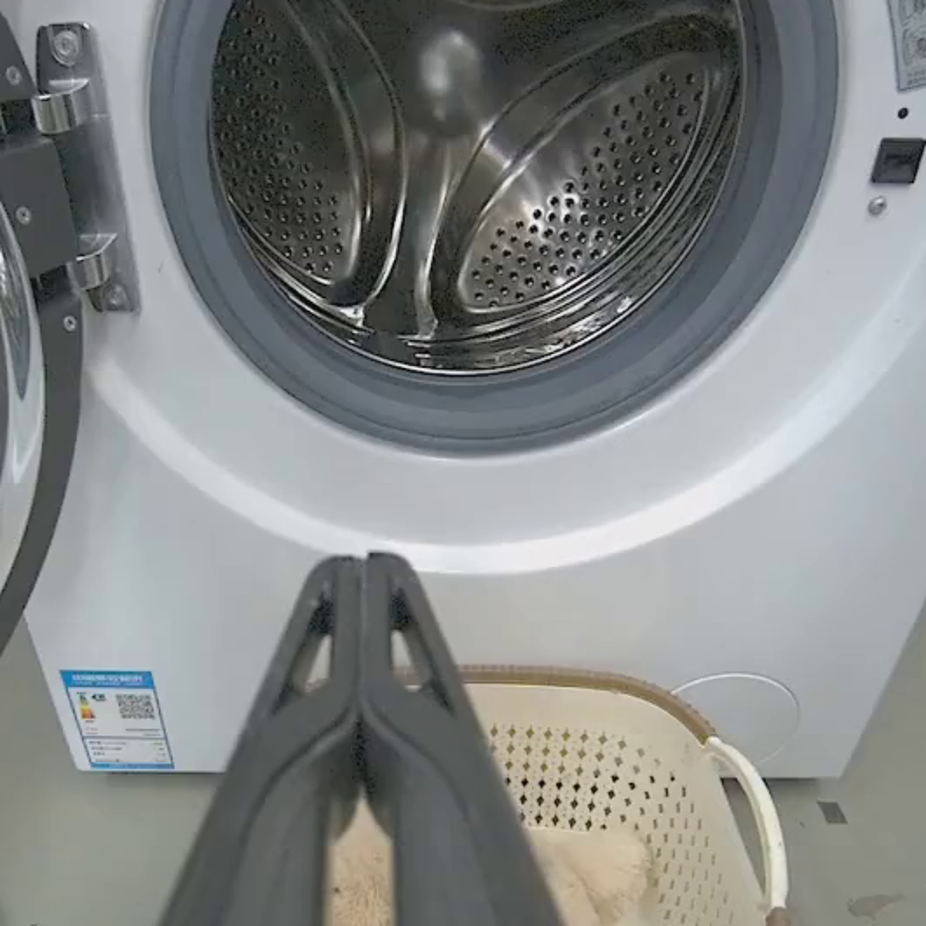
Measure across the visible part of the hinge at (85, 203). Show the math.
Physical size ≈ 13.8 cm
Edge pixels: (55, 23), (103, 310)
Size in pixels = √((103 - 55)² + (310 - 23)²) = 291 px
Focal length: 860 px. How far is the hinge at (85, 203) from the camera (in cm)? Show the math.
Depth = focal length × physical size / size in pixels = 860 × 13.8 / 291 = 40.8 cm
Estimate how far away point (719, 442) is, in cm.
50.6
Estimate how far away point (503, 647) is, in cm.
58.5
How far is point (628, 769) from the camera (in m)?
0.595
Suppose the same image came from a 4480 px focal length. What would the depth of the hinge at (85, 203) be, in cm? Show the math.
Depth = focal length × physical size / size in pixels = 4480 × 13.8 / 291 = 212.5 cm
